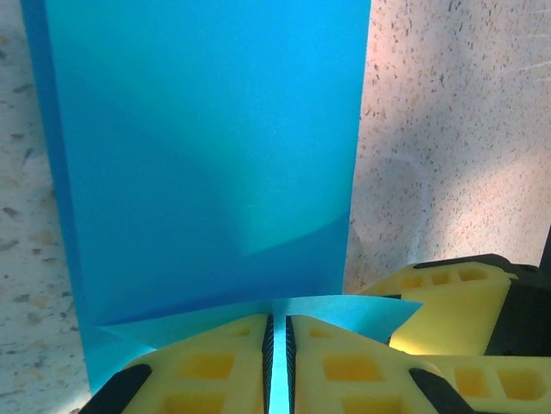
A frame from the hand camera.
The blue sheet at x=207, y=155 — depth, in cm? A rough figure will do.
9 cm
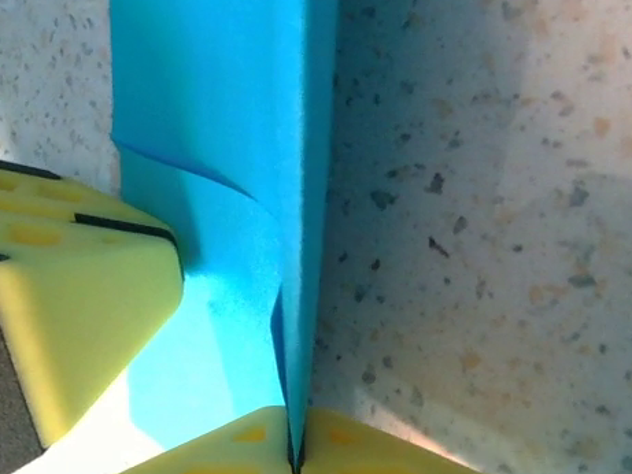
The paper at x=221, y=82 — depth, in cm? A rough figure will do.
10 cm
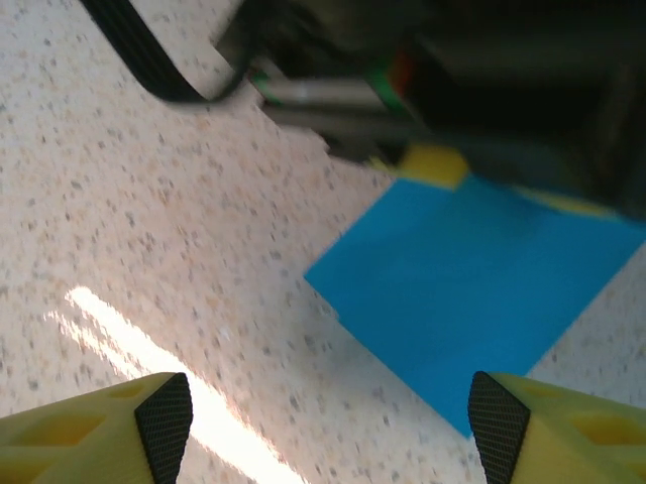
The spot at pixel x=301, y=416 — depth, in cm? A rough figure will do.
16 cm
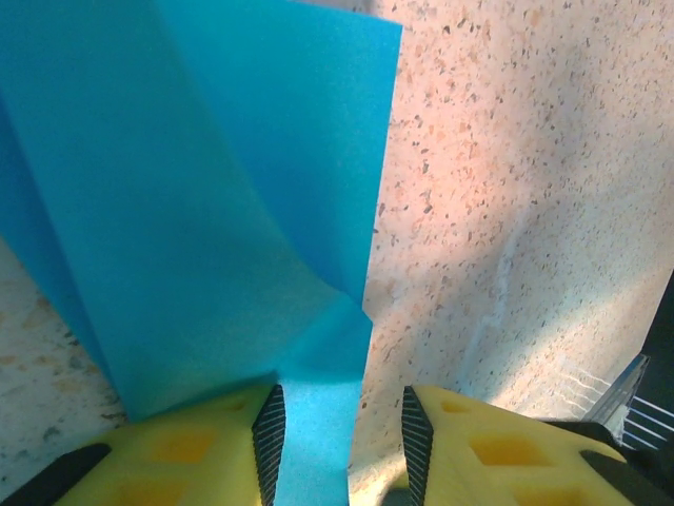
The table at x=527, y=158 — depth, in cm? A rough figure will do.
14 cm
